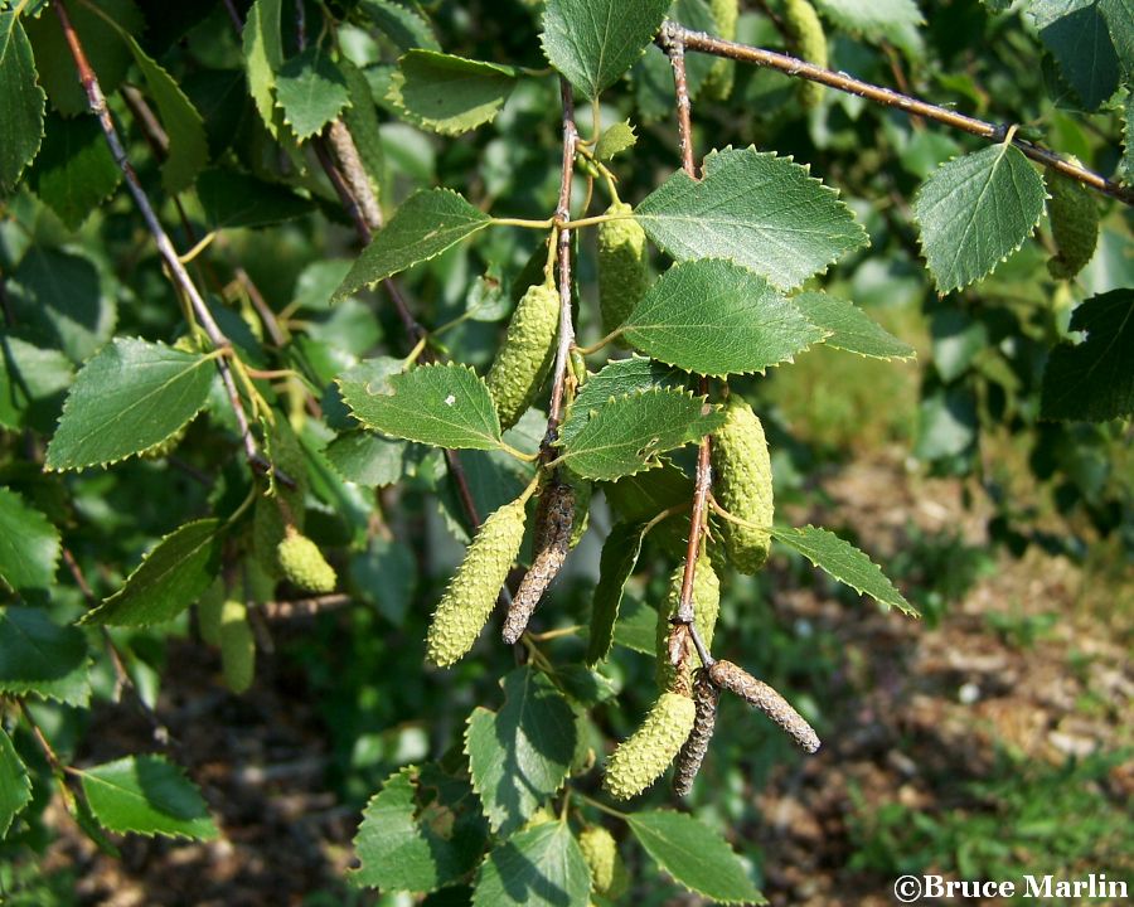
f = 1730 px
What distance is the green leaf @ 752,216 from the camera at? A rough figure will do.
The green leaf @ 752,216 sits about 0.29m away.
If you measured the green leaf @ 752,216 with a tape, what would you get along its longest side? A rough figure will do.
My estimate is 0.04m.
